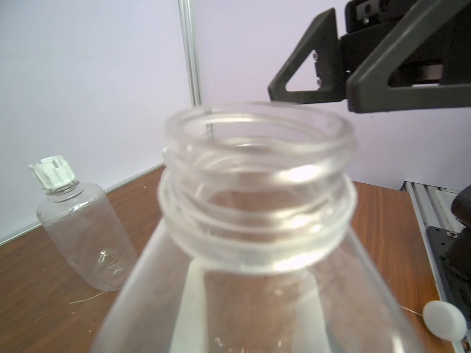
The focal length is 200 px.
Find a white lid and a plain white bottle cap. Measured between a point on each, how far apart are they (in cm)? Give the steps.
White lid: at (54, 174), depth ≈ 22.1 cm
Plain white bottle cap: at (443, 316), depth ≈ 22.9 cm
Offset across the image ≈ 47.1 cm
Depth offset = 22.9 − 22.1 = 0.8 cm
Distance = √(offset across the image² + depth offset²) = √(47.1² + 0.8²) = 47.1 cm
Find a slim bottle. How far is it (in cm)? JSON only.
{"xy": [78, 217], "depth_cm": 23.6}
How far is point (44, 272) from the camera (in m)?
0.317
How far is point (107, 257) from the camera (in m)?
0.278
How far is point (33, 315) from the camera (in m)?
0.262
